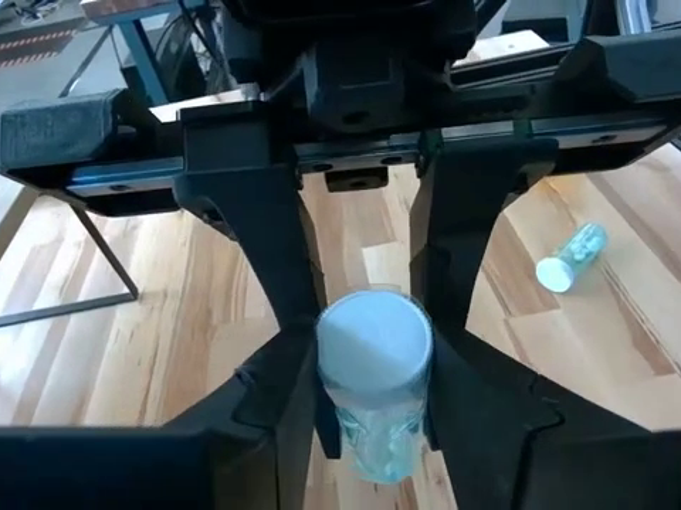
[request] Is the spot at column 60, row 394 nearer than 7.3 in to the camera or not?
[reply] no
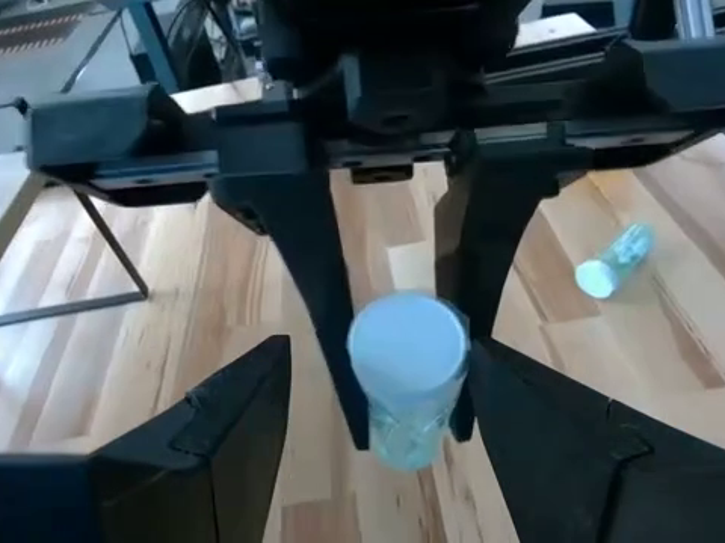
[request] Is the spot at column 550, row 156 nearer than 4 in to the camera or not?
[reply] no
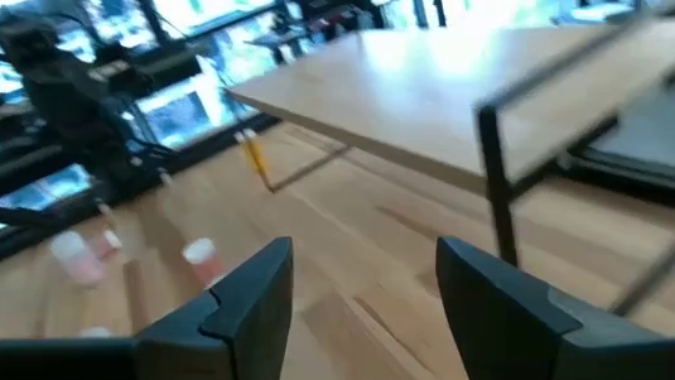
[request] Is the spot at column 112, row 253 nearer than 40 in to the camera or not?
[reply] yes
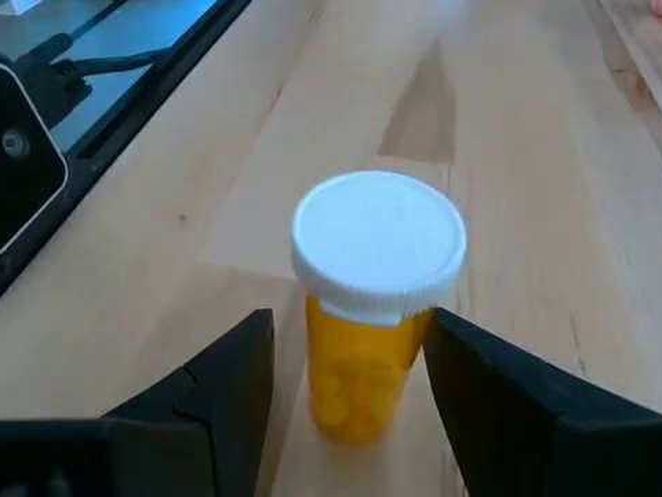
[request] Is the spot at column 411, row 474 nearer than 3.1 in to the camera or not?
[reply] no
